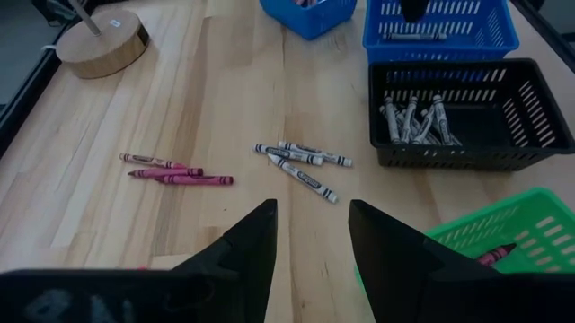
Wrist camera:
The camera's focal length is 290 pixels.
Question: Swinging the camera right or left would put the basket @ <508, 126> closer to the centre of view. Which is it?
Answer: right

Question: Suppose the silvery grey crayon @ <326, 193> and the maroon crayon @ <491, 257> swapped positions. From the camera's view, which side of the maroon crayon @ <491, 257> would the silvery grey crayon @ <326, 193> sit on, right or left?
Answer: right

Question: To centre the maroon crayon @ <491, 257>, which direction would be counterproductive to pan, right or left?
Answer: left

